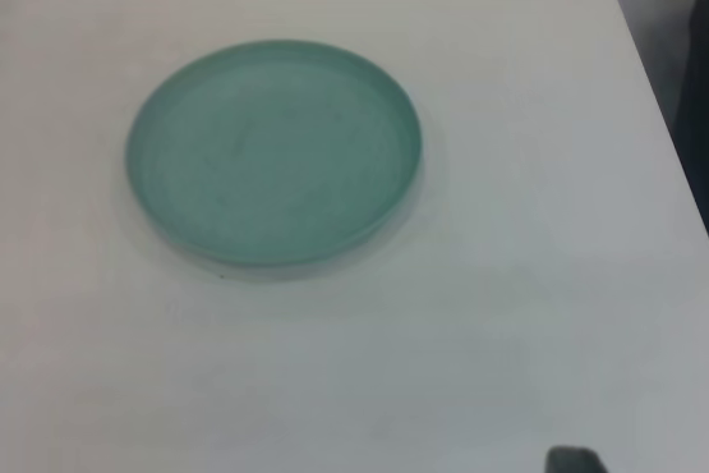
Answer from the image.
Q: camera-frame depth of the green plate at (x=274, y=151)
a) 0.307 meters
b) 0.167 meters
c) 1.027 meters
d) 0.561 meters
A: d
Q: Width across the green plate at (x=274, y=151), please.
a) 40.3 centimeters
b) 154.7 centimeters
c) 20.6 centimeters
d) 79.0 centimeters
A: c
